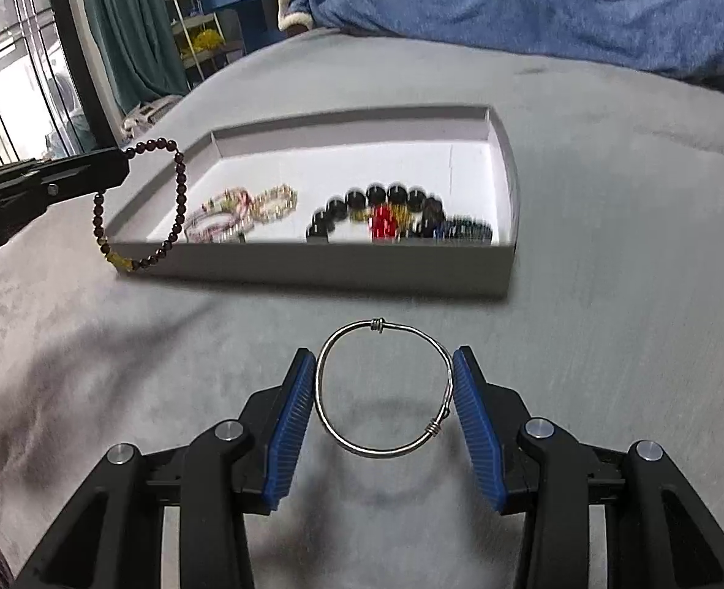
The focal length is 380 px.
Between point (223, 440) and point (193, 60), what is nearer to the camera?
point (223, 440)

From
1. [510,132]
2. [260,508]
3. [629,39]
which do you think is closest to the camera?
[260,508]

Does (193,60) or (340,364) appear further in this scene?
(193,60)

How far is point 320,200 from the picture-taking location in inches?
11.11

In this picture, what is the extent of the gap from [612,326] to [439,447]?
0.109 metres

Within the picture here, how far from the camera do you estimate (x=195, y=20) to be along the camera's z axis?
63.91 inches

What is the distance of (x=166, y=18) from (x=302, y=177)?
7.024ft

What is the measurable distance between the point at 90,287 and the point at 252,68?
24.11 inches

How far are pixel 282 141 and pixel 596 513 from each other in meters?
0.385

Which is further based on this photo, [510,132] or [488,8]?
[488,8]

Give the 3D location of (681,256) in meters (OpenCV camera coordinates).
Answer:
(0.210, -0.021, 0.181)

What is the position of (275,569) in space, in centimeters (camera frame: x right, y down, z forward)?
(-3.4, 10.5, 11.3)

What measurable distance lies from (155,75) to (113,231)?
200.9 cm

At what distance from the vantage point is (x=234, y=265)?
215 millimetres

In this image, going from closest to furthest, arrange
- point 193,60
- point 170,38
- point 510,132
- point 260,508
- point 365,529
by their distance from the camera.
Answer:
point 260,508 → point 365,529 → point 510,132 → point 170,38 → point 193,60

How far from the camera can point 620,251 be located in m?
0.196

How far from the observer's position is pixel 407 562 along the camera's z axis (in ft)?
0.361

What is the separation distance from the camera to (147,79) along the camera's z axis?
5.071ft

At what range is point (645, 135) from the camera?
0.306 m

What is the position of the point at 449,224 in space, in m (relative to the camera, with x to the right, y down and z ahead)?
(0.051, -0.041, 0.216)

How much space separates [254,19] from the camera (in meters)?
1.556

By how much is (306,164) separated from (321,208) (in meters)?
0.102

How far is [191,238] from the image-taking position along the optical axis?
0.911 feet
